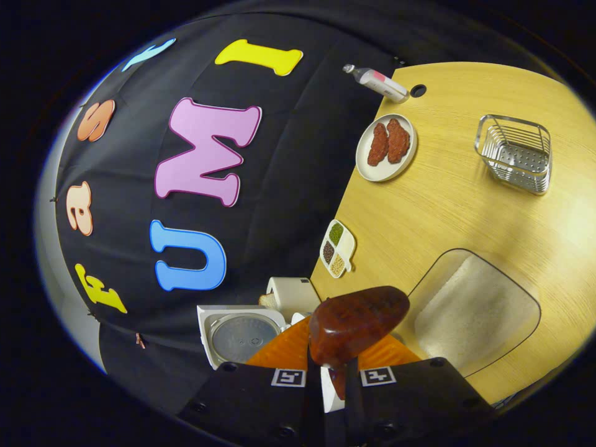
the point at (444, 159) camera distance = 11.0 inches
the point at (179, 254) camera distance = 25.0 inches
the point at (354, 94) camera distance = 21.8 inches
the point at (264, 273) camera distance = 30.3 inches
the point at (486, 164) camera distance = 6.1 inches
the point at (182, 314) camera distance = 25.9 inches
